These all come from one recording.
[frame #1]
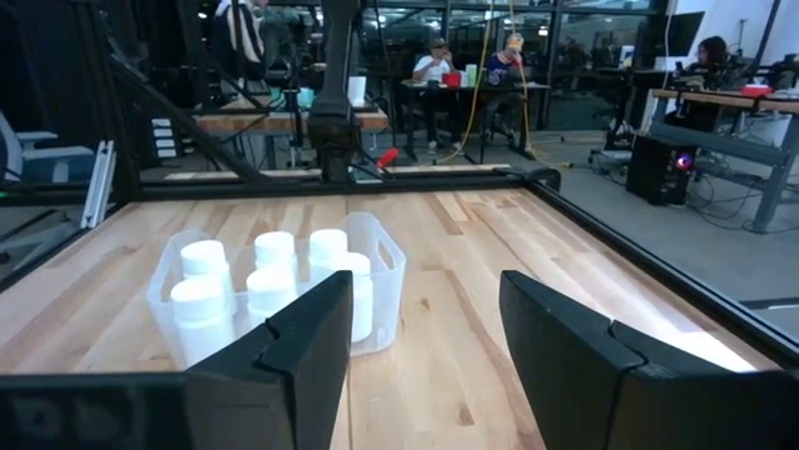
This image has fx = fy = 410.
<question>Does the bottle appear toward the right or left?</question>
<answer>left</answer>
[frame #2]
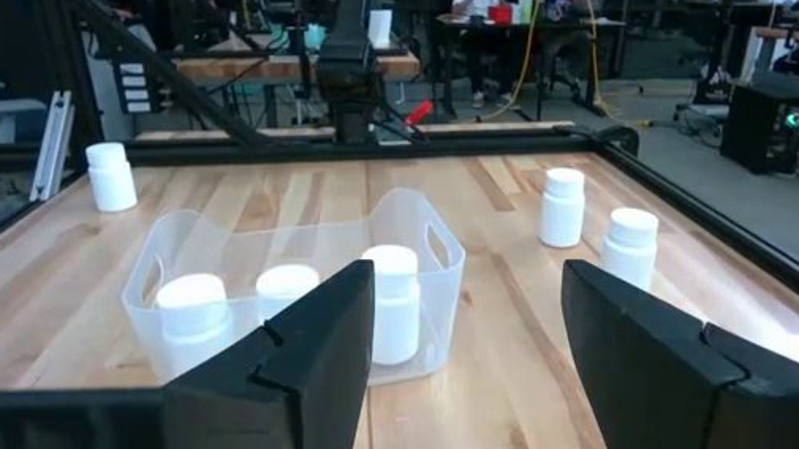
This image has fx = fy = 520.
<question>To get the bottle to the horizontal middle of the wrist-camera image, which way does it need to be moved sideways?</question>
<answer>left</answer>
